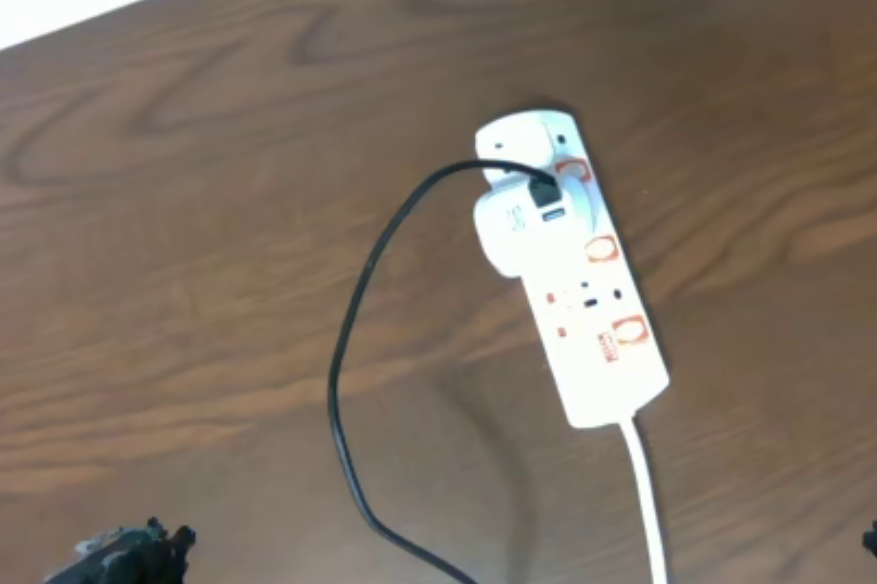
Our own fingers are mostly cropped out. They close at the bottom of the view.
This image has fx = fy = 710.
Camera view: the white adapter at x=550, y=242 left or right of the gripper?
right
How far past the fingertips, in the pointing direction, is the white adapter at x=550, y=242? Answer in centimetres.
31.7 cm
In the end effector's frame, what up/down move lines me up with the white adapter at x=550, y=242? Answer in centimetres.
6.5 cm down
